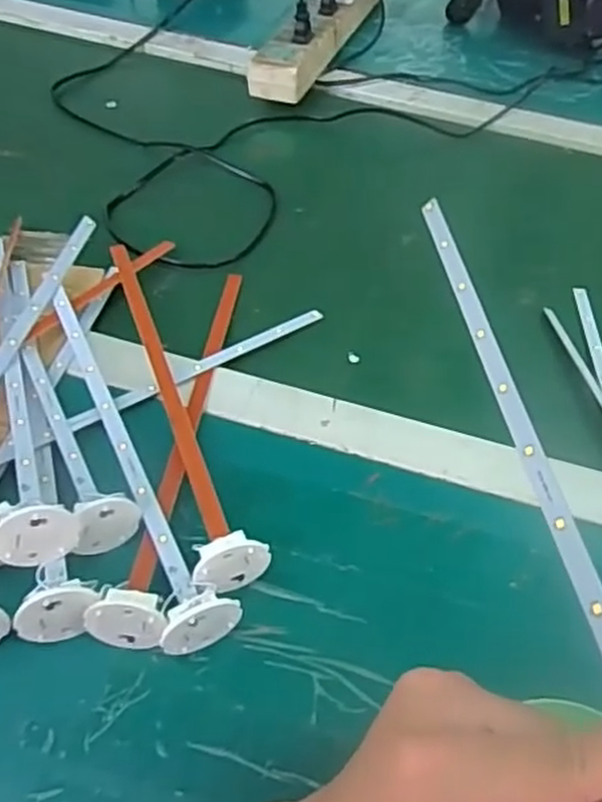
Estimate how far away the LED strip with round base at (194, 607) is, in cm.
42.5
